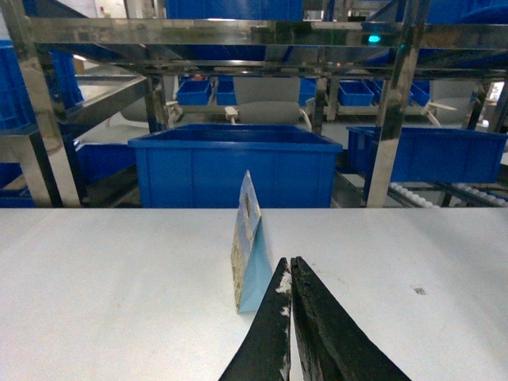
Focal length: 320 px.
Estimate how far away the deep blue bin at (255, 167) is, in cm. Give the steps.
Real size ≈ 43.4 cm
Edges: (137, 167), (334, 167)
Size in pixels = 334 − 137 = 197 px
Depth = focal length × real size ÷ size in pixels = 320 × 43.4 ÷ 197 = 70.5 cm
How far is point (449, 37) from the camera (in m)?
0.526
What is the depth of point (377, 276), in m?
0.493
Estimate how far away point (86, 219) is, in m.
0.616
